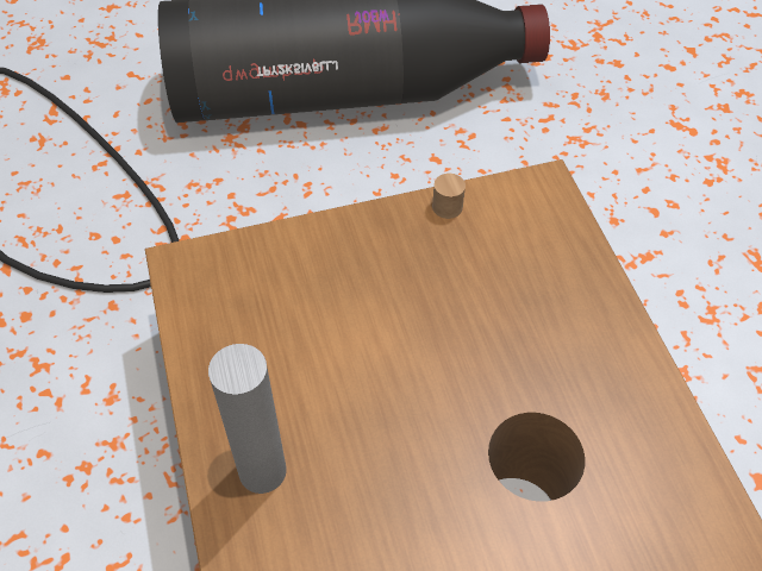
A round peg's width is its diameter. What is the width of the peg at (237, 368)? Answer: 1.6 centimeters.
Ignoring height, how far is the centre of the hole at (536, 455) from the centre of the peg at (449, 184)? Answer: 11.6 centimeters.
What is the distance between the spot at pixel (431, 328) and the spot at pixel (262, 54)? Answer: 18.3 centimeters.
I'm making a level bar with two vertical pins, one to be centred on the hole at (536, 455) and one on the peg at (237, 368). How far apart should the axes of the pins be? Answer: 9.5 centimeters.
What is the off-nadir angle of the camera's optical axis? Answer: 36°.
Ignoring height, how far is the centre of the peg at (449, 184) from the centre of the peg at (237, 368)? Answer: 13.8 centimeters.
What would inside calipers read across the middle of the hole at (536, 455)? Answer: 3.4 centimeters.
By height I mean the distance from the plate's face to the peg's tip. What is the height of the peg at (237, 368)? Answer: 7.0 centimeters.
